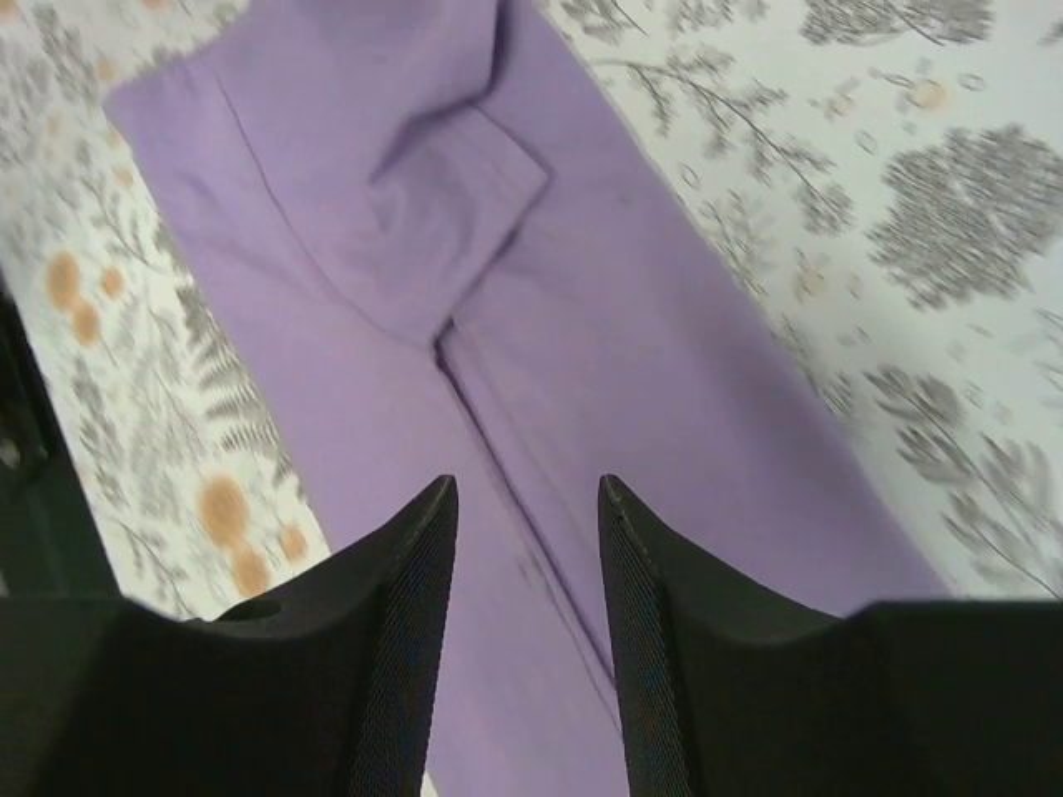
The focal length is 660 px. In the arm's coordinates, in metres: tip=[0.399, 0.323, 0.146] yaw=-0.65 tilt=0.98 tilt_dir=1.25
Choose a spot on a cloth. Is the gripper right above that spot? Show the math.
Cloth: pixel (455, 281)
Spot straight below the gripper: (665, 461)
Gap right in the picture: about -0.097 m
Gap up in the picture: about 0.082 m
Picture right, in the arm's axes = (cos(yaw), sin(yaw)) = (cos(-0.65), sin(-0.65)) = (0.796, -0.605)
Picture up, in the arm's axes = (-sin(yaw), cos(yaw)) = (0.605, 0.796)
Move = gap right * picture right + gap up * picture up = -0.097 * (0.796, -0.605) + 0.082 * (0.605, 0.796) = (-0.028, 0.124) m
Target = tip + move = (0.399, 0.323) + (-0.028, 0.124) = (0.371, 0.447) m
Length of the move = sqrt((-0.028)^2 + 0.124^2) = 0.127 m
Lined up (within 0.02 m)? 0.127 >= 0.02, so no
